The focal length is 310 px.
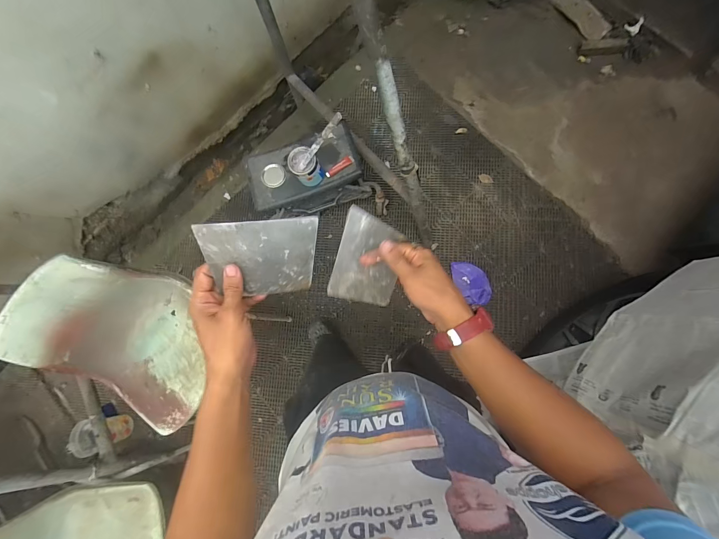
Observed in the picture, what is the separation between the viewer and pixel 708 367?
56.4cm

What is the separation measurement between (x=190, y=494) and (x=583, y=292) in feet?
4.89

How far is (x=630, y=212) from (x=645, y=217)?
0.217 feet

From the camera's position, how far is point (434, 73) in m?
1.56

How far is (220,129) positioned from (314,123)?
48.7 cm

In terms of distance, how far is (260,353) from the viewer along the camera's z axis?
4.912 feet

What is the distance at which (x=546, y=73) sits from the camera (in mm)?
1510

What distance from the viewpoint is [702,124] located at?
4.099 feet

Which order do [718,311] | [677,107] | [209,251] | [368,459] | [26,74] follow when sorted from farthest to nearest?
[677,107] → [26,74] → [718,311] → [209,251] → [368,459]

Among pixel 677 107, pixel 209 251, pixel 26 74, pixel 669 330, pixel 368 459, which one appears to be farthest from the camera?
pixel 677 107

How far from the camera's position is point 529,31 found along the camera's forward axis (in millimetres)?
1520

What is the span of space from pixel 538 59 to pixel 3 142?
7.215 feet

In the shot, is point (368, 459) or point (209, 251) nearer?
point (368, 459)

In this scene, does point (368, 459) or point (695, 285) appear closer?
point (368, 459)

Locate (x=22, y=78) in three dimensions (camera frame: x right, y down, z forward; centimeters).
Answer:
(-104.6, -59.2, 96.6)

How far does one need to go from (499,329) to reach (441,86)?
121.2 centimetres

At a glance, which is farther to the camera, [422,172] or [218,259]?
[422,172]

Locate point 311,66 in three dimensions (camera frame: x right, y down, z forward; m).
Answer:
(-0.264, -1.120, 1.720)

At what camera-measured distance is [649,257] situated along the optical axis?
52.13 inches

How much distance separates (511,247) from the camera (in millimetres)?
1403

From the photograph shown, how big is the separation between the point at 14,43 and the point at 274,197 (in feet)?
2.69

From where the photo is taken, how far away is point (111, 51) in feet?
3.51

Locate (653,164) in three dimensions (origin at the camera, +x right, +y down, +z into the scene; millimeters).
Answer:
(1290, -464, 1375)
